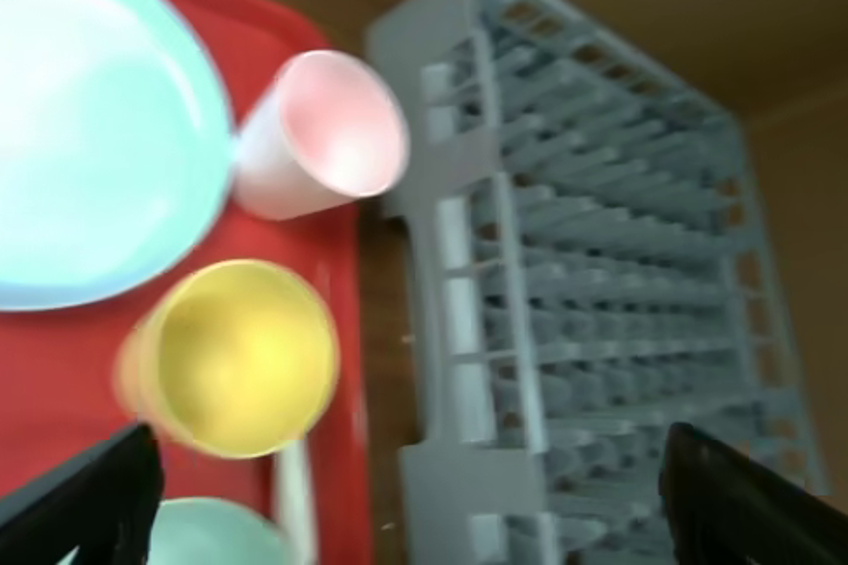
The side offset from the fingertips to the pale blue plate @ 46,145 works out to 17.3 cm left.
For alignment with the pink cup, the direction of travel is left.
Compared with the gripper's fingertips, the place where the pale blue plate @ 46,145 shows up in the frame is higher.
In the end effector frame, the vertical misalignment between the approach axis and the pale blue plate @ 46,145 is 0.3 cm up.
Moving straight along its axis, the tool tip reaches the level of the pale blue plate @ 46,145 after 18.6 cm.
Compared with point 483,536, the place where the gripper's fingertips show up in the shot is higher.
